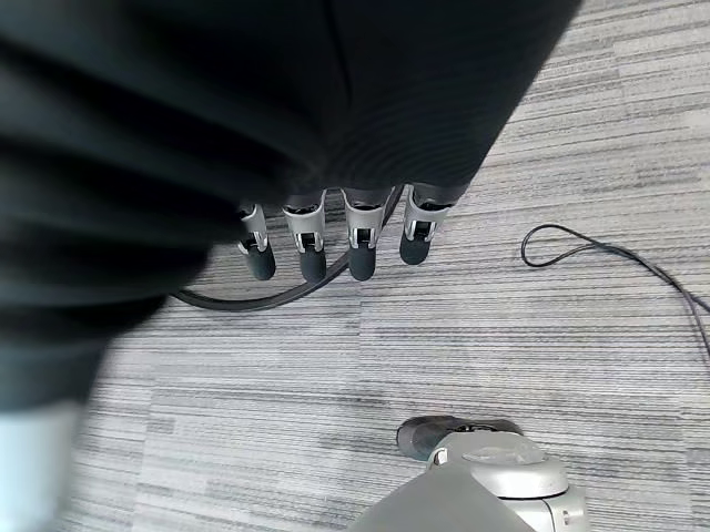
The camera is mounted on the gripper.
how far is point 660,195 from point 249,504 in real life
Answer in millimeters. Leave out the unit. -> 825
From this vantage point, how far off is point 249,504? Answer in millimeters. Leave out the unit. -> 615
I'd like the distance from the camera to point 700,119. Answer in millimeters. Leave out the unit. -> 514
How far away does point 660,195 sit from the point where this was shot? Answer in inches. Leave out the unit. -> 20.4
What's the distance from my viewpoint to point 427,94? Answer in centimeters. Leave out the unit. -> 6.3
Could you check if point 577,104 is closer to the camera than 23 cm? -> Nope.
